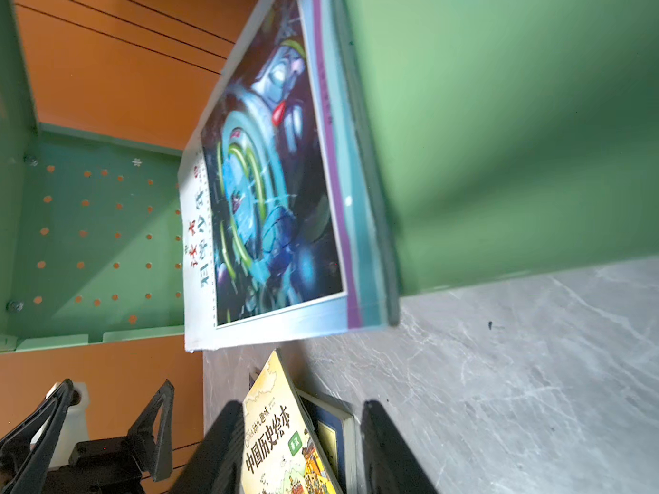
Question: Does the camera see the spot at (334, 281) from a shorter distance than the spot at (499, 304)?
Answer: yes

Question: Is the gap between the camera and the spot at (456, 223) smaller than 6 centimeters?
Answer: no

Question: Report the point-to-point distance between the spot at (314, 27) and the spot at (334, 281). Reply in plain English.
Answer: About 11.2 centimeters apart.

